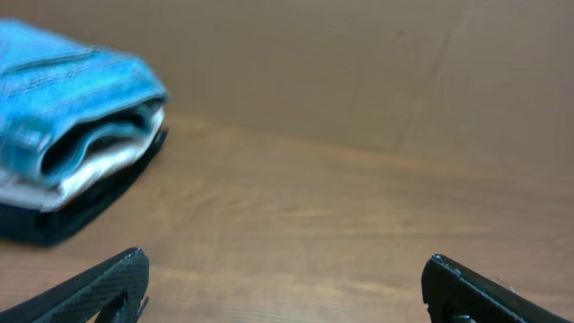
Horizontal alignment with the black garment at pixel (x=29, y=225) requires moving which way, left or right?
left

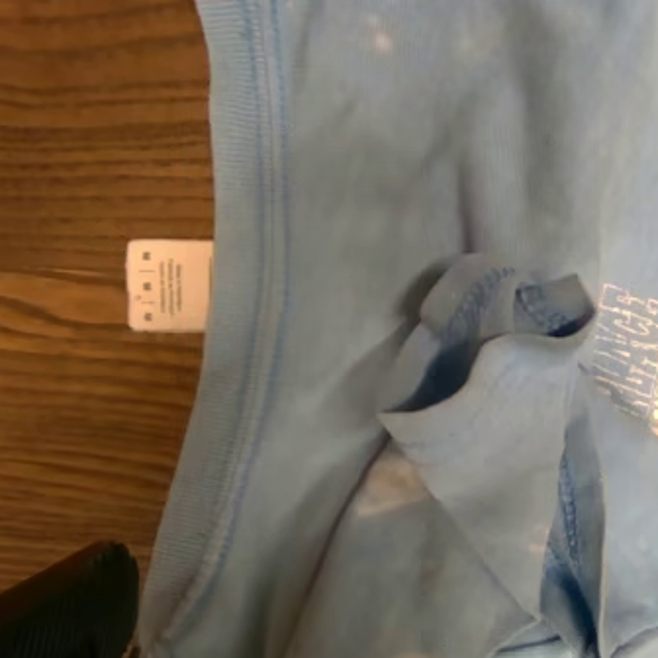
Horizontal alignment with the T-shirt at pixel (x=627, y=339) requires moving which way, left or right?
right

